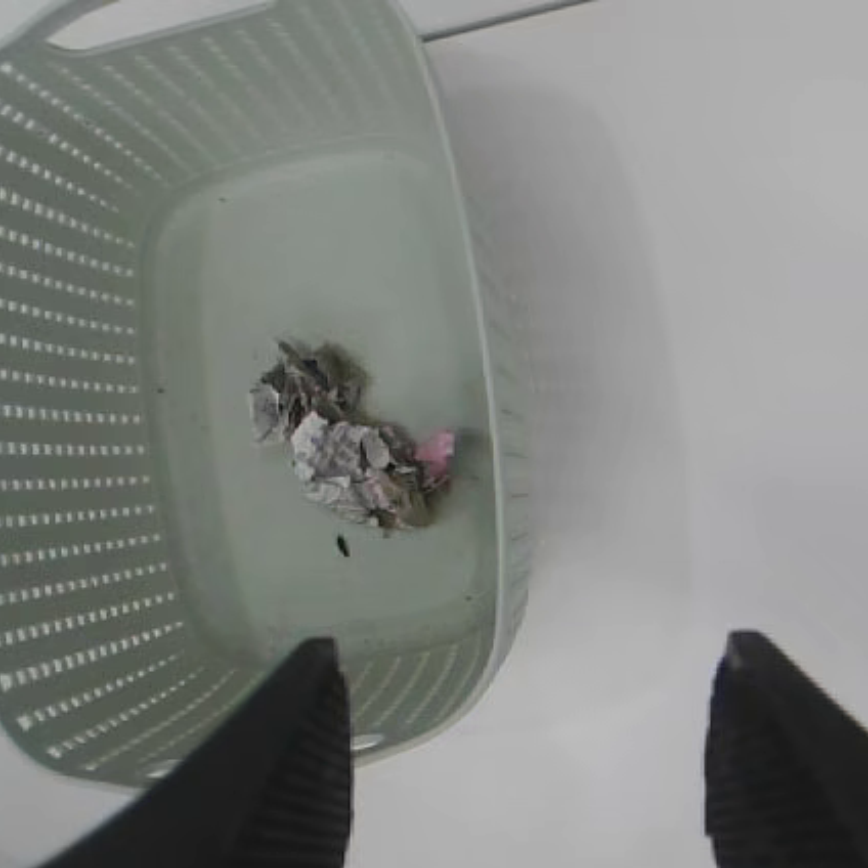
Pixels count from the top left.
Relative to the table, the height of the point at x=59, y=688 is 7.0 centimeters.
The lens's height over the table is 33.6 centimeters.
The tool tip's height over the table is 21.7 centimeters.
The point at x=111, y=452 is 2.5 centimeters above the table.
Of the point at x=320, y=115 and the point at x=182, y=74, the point at x=320, y=115 is lower.
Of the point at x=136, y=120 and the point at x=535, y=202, the point at x=136, y=120 is higher.
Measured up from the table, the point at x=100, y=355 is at 2.5 centimeters.
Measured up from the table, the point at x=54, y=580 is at 5.9 centimeters.
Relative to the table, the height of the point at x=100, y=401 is 2.6 centimeters.
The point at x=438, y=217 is 0.0 centimeters above the table.
